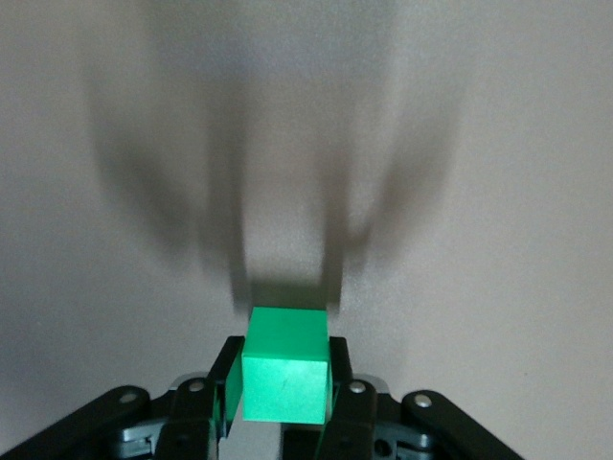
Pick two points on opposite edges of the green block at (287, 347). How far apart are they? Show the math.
True size ~ 4.7 cm
Endpoints: (284, 421), (289, 308)
Size in pixels = sqrt((289 - 284)**2 + (421 - 308)**2) = 113 px
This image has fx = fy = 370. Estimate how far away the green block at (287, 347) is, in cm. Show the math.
Distance = focal length * true size / size in pixels = 370 * 4.7 / 113 = 15.4 cm
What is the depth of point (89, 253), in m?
0.17
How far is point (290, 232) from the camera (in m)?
0.16
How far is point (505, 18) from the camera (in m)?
0.13
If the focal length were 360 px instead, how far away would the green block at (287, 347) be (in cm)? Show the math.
Distance = focal length * true size / size in pixels = 360 * 4.7 / 113 = 15.0 cm
